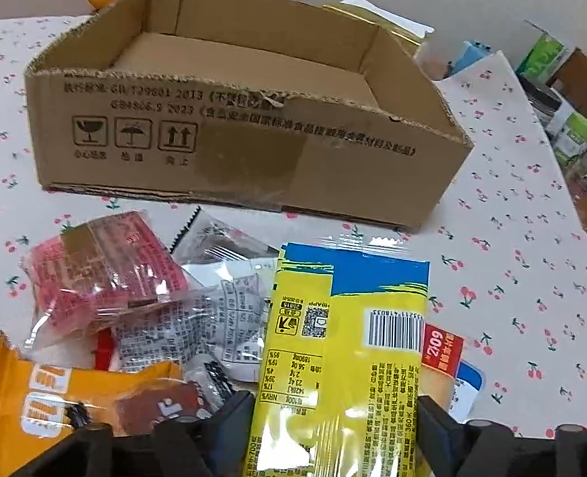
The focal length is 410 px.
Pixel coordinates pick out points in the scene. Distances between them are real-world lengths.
The distance from the spot at pixel 324,418 to the spot at pixel 332,123 is 14.6 cm.
Depth comparison of the spot at pixel 332,123 and the spot at pixel 249,216: the farther is the spot at pixel 249,216.
From the camera, the spot at pixel 266,20 is more distant than the spot at pixel 181,450 by 31.3 cm.
